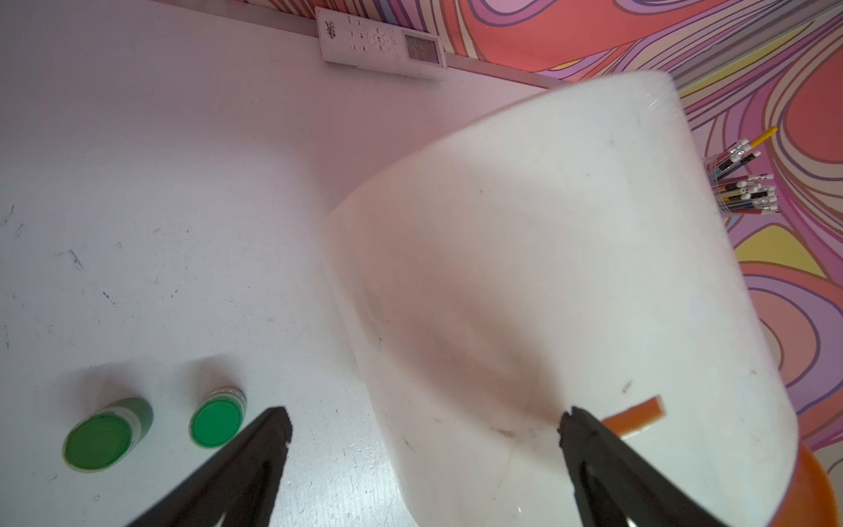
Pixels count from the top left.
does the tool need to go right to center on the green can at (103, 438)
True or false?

false

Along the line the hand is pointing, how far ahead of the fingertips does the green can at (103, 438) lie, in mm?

58 mm

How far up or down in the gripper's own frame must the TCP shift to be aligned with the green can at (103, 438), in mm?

93 mm down

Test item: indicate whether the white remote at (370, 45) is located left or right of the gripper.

left

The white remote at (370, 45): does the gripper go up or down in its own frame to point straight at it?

up

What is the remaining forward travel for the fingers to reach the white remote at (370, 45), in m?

0.329 m

